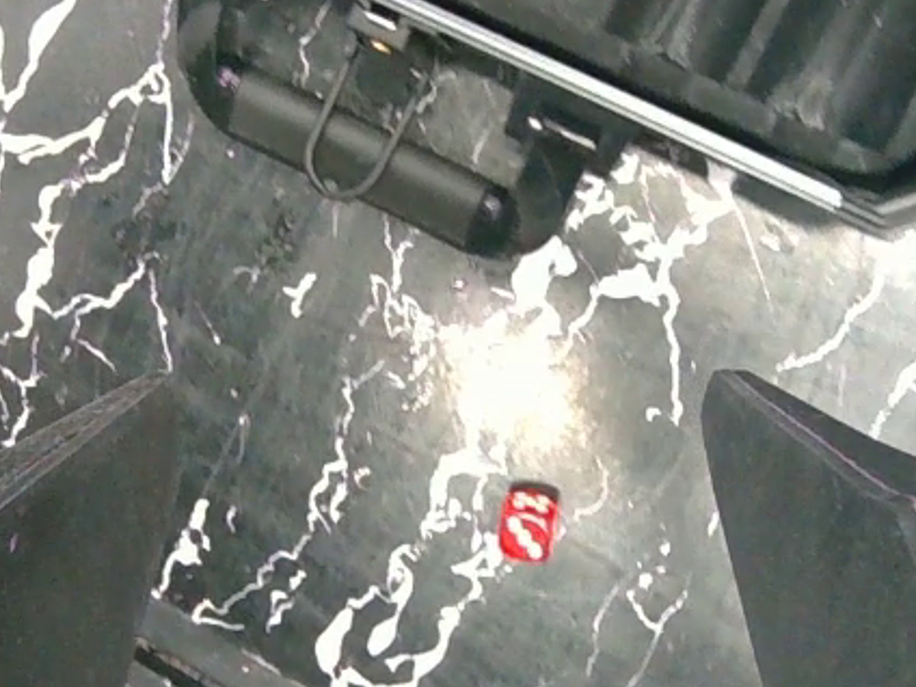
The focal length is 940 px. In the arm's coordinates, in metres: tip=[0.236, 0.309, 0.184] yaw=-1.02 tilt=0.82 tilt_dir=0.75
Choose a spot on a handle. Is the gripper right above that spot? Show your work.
Handle: pixel (489, 217)
Spot straight below the gripper: (531, 286)
Gap right in the picture ≈ -0.010 m
Gap up in the picture ≈ 0.024 m
Picture right, in the arm's axes = (cos(yaw), sin(yaw)) = (cos(-1.02), sin(-1.02)) = (0.523, -0.852)
Picture up, in the arm's axes = (-sin(yaw), cos(yaw)) = (0.852, 0.523)
Move = gap right × picture right + gap up × picture up = -0.010 × (0.523, -0.852) + 0.024 × (0.852, 0.523) = (0.015, 0.021) m
Goal = tip + move = (0.236, 0.309) + (0.015, 0.021) = (0.251, 0.330) m
Length of the move = √(0.015² + 0.021²) = 0.026 m
Lined up (within 0.02 m)? 0.026 ≥ 0.02, so no
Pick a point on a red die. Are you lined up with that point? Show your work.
Red die: pixel (532, 502)
Spot straight below the gripper: (531, 286)
Gap right in the picture ≈ 0.001 m
Gap up in the picture ≈ -0.071 m
Picture right, in the arm's axes = (cos(yaw), sin(yaw)) = (cos(-1.02), sin(-1.02)) = (0.523, -0.852)
Picture up, in the arm's axes = (-sin(yaw), cos(yaw)) = (0.852, 0.523)
Move = gap right × picture right + gap up × picture up = 0.001 × (0.523, -0.852) + (-0.071) × (0.852, 0.523) = (-0.060, -0.038) m
Goal = tip + move = (0.236, 0.309) + (-0.060, -0.038) = (0.176, 0.271) m
Length of the move = √((-0.060)² + (-0.038)²) = 0.071 m
Lined up (within 0.02 m)? 0.071 ≥ 0.02, so no
